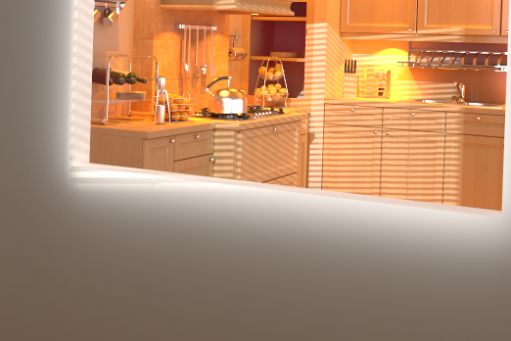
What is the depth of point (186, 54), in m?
5.602
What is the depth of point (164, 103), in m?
4.859
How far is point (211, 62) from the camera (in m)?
5.926
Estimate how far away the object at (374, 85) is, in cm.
668.5
